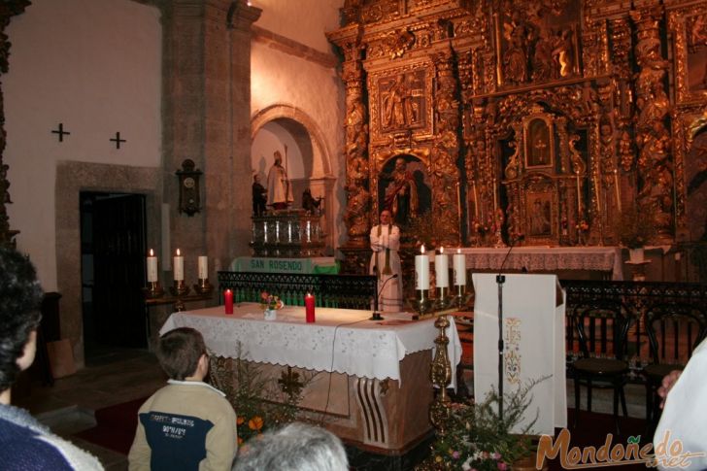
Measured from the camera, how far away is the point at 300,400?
496 cm

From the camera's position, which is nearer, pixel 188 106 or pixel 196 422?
pixel 196 422

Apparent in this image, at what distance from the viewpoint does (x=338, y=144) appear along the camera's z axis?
15.2 metres

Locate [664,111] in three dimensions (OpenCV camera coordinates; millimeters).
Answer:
(6118, -2443, 11414)

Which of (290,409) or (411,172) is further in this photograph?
(411,172)

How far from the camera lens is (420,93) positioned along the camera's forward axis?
14.3 meters

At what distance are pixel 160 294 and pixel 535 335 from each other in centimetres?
306

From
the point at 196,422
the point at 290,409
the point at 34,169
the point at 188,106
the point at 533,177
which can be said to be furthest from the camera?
the point at 533,177

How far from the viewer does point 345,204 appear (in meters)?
15.3

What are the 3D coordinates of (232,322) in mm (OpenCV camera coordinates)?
(-1083, 783, 5199)

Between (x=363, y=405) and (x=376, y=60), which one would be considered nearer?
(x=363, y=405)

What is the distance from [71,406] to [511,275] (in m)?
5.01

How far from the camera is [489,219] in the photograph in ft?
42.8

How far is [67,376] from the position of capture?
786cm

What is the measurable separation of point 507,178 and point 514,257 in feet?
7.86

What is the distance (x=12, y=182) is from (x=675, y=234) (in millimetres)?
11390

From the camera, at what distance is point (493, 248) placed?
1249 cm

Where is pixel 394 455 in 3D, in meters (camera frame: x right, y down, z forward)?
(0.32, 1.68, 4.43)

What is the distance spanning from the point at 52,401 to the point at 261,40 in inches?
344

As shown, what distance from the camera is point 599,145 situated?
1205 cm

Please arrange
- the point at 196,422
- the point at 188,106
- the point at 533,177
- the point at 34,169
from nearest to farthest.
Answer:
the point at 196,422
the point at 34,169
the point at 188,106
the point at 533,177

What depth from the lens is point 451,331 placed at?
4680 millimetres

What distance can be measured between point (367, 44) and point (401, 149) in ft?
9.56
